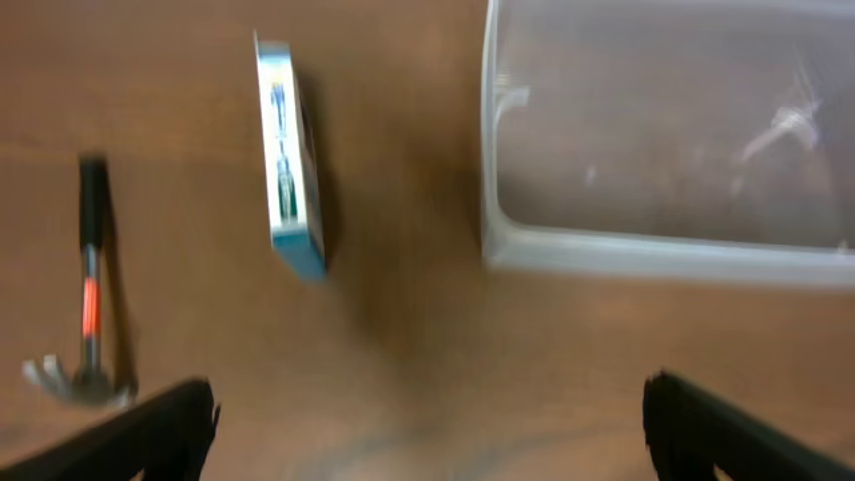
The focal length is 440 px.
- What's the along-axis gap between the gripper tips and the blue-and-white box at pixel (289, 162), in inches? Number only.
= 7
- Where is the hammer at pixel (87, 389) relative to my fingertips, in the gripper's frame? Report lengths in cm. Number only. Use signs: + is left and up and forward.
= 19, -11, 11
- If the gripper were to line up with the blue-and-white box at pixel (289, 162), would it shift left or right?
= left
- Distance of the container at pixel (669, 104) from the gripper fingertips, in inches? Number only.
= 15
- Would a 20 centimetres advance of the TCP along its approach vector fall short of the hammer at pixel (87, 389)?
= no
